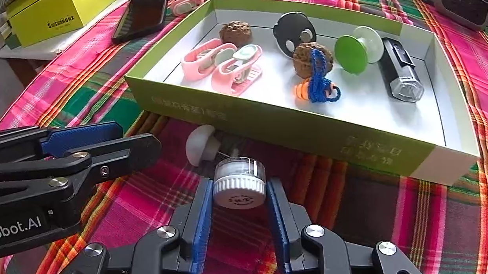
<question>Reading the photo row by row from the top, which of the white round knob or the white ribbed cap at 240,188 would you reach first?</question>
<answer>the white round knob</answer>
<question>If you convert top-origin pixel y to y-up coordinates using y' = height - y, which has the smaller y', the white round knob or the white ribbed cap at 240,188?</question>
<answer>the white ribbed cap</answer>
